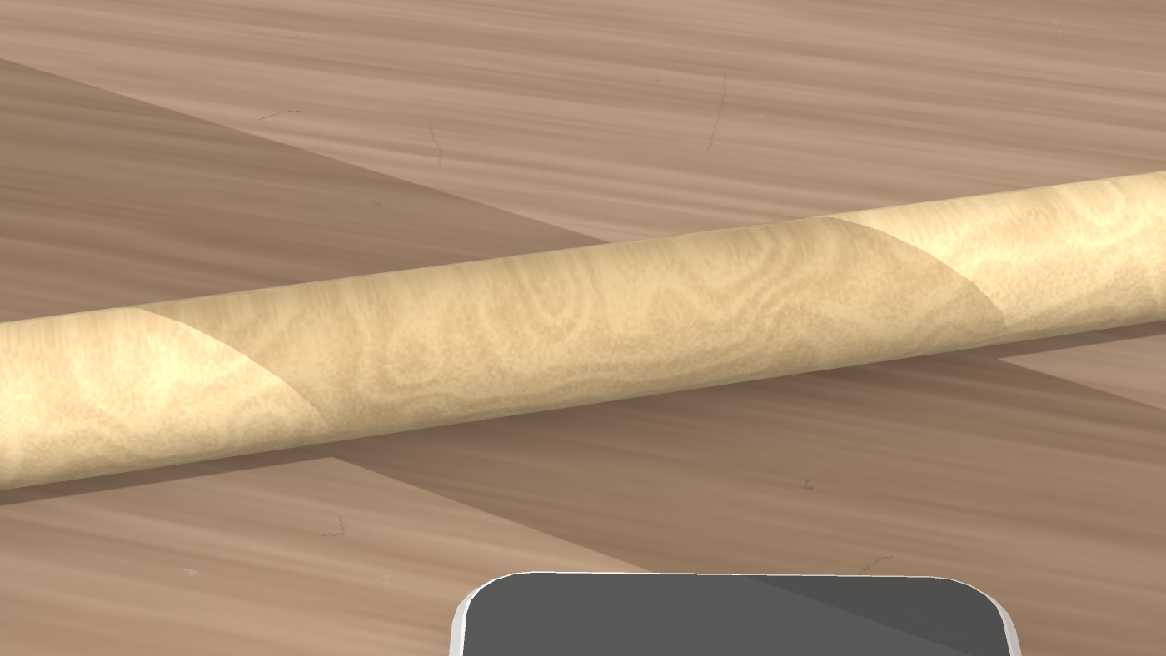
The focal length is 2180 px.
[request] Could you estimate how much farther point (885, 204) is from the camera than point (479, 602)?
[reply] Point (885, 204) is more remote from the camera than point (479, 602) by 107 millimetres.
[request] I'd like the distance from the camera to point (346, 344).
[reply] The camera depth at point (346, 344) is 325 millimetres.
[request] camera to point (705, 360) distance pls
[reply] In this image, the depth of point (705, 360) is roughly 339 millimetres.
[request] camera to point (1086, 171) longer than camera to point (882, 224)?
[reply] yes
[request] Give me the range from the camera to point (901, 228).
[reply] By my estimate, point (901, 228) is 346 millimetres from the camera.
[request] How much is the distance from point (705, 360) to point (885, 204)?
[reply] Between point (705, 360) and point (885, 204), the distance is 79 millimetres.
